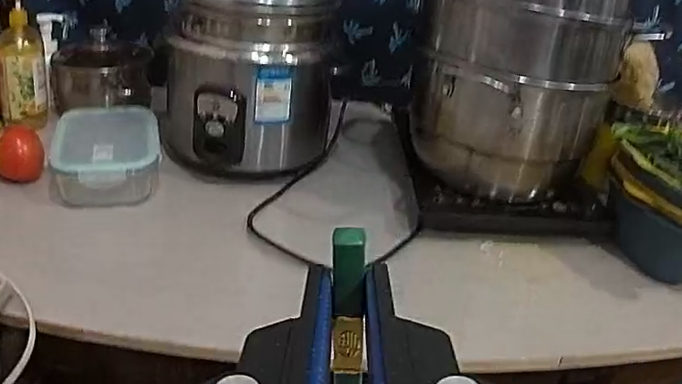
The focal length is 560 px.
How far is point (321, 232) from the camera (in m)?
0.681
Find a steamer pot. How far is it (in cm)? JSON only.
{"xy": [519, 61], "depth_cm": 62.3}
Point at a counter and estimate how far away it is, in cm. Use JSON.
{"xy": [162, 272], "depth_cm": 57.4}
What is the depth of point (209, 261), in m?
0.604
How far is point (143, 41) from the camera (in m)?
1.003
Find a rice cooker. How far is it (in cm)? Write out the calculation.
Position in the image: (246, 80)
Endpoints: (165, 72), (330, 80)
Size in the image = √((330 - 165)² + (80 - 72)²) = 165 px
Actual size ≈ 22.6 cm
Depth = focal length × actual size / size in the image = 560 × 22.6 / 165 = 76.7 cm
